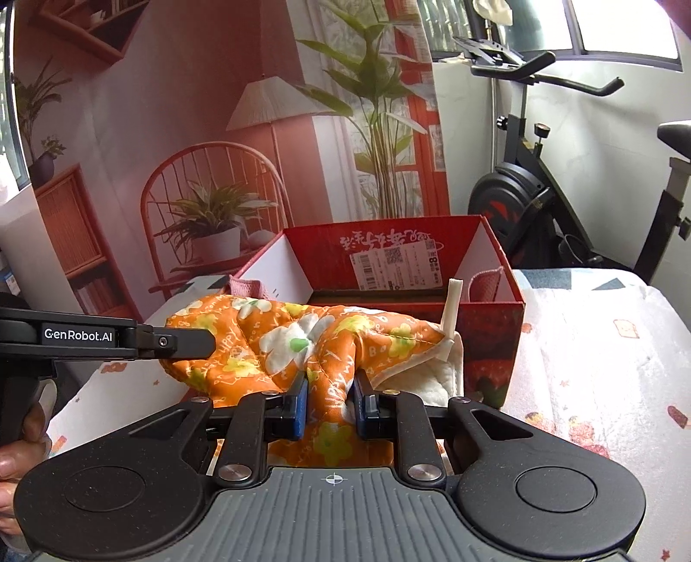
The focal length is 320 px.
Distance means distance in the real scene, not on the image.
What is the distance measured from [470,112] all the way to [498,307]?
1.295m

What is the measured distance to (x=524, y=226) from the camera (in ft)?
2.935

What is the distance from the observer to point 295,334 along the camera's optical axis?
0.170 meters

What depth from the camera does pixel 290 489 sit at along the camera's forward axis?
5.4cm

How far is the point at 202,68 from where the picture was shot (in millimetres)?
614

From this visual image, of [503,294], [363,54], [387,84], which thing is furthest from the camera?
[387,84]

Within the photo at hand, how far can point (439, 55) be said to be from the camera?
105.5 centimetres

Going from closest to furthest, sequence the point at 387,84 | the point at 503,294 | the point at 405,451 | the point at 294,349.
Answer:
the point at 405,451, the point at 294,349, the point at 503,294, the point at 387,84

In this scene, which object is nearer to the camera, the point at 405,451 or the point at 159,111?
the point at 405,451

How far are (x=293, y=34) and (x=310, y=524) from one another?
937mm

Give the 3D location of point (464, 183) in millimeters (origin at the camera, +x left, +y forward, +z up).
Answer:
(-587, 1259, 522)

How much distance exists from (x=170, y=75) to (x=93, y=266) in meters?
0.586

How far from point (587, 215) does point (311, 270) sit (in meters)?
1.086

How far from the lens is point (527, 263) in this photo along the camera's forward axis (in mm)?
971

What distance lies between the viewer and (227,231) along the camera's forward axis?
0.848 m

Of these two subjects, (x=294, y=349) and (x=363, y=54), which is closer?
(x=294, y=349)

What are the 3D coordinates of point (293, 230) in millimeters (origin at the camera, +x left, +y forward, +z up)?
(57, 495, 113)

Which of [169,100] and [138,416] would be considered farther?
[169,100]

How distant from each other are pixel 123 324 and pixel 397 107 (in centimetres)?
90.3

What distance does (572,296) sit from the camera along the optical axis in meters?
0.408

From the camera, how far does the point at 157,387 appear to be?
0.422m

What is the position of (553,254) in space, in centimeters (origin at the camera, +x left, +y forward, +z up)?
(-72.5, 86.0, 15.7)

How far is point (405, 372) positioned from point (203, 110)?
0.822 m
